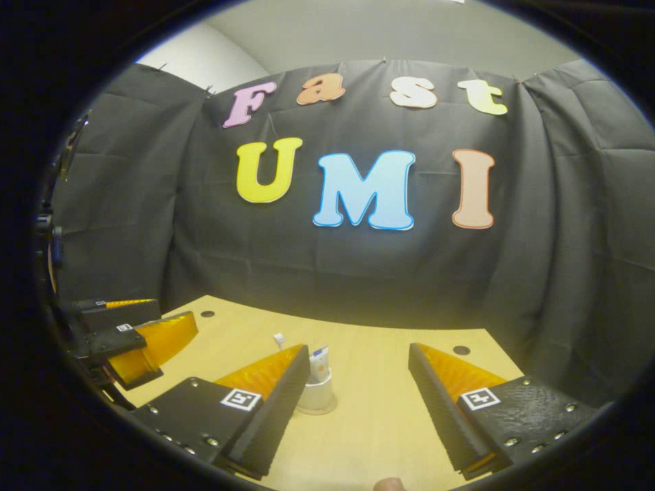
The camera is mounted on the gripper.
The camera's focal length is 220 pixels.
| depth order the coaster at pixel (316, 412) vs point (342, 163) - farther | point (342, 163) |
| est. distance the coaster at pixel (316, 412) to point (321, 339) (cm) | 30.4 |
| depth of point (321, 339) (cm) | 60.1 |
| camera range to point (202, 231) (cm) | 99.7 |
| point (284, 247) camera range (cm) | 87.3 |
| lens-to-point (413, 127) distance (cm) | 68.8 |
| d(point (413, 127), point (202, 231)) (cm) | 109.7 |
